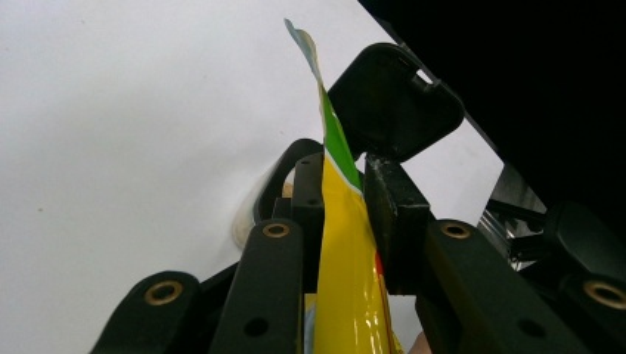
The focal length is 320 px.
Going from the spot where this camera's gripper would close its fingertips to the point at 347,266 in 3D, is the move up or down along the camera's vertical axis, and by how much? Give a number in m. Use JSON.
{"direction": "down", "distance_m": 0.020}

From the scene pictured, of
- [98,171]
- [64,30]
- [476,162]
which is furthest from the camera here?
[476,162]

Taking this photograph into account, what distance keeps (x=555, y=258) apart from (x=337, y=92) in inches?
12.44

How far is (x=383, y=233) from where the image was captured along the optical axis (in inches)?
3.33

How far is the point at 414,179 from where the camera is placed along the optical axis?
0.367 meters

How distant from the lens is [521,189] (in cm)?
144.3

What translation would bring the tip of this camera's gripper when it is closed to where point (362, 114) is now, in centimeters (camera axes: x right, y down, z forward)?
(2.2, -4.3, 9.7)

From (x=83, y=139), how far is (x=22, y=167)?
40 millimetres

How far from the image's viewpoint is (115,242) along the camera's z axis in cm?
22.5

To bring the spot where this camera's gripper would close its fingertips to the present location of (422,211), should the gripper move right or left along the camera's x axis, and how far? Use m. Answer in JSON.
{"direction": "right", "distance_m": 0.017}

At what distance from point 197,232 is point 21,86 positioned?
0.534 ft

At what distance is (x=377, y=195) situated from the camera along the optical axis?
9.2 centimetres

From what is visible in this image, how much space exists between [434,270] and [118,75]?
0.285 m

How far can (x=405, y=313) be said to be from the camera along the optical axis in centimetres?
30.9

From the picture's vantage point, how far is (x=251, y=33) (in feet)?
1.093

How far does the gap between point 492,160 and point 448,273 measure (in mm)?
437

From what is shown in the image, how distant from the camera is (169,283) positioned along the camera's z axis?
0.205 feet

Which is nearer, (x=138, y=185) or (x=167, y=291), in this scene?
(x=167, y=291)

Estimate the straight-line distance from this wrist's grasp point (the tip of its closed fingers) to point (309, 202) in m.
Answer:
0.027

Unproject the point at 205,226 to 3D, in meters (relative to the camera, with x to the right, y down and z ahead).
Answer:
(-0.085, 0.039, 0.255)

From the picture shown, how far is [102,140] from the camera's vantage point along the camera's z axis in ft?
0.791

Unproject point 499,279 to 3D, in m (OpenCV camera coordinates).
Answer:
(0.035, 0.019, 0.060)

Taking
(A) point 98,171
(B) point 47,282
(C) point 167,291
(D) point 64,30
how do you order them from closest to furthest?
1. (C) point 167,291
2. (B) point 47,282
3. (A) point 98,171
4. (D) point 64,30

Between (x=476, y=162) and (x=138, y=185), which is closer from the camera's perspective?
(x=138, y=185)

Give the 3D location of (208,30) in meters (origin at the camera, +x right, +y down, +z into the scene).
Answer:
(-0.102, -0.144, 0.312)

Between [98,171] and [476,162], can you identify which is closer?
[98,171]
